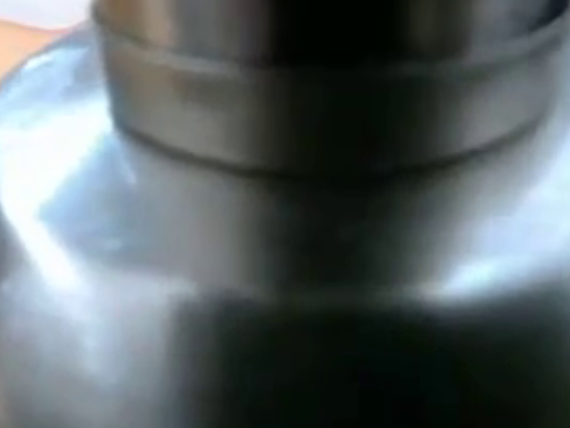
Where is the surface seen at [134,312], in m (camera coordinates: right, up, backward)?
(-0.011, -0.007, -0.051)

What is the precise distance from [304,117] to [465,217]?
0.01 m

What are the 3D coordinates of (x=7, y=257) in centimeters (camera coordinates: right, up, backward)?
(-2.3, -0.4, -5.5)

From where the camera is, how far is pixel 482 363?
2.00 inches

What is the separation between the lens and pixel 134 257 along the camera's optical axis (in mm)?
52

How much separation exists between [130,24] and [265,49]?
11 mm

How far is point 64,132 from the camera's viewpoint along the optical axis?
59 millimetres

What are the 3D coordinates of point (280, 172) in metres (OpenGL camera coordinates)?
(0.000, 0.003, -0.053)

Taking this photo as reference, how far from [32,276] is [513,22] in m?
0.04

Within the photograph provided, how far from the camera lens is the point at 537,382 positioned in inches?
2.02

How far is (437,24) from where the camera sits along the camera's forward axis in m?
0.05

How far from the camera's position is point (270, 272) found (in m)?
0.05

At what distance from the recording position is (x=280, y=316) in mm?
50

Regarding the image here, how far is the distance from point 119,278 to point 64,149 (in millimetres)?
14

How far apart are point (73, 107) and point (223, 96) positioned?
18mm

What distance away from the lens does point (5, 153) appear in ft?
0.20

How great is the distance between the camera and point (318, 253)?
0.05 metres
